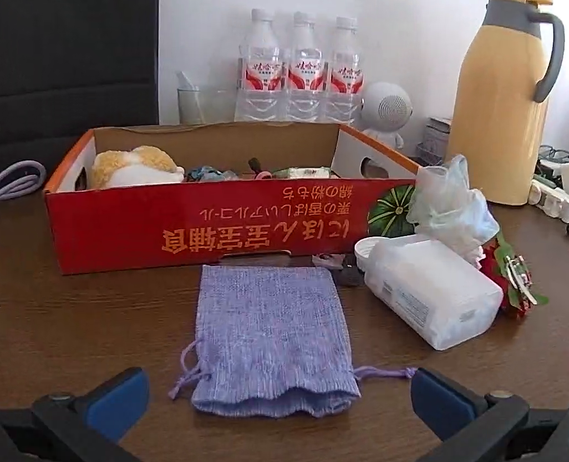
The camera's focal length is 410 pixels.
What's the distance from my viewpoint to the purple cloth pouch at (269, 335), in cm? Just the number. 24.4
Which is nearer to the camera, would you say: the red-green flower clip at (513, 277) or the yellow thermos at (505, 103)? red-green flower clip
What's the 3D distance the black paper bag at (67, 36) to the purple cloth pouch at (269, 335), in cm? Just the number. 42.8
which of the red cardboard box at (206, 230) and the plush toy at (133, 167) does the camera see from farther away plush toy
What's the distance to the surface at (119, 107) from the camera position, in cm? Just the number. 46.5
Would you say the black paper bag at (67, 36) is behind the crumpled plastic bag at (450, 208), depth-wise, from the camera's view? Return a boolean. True
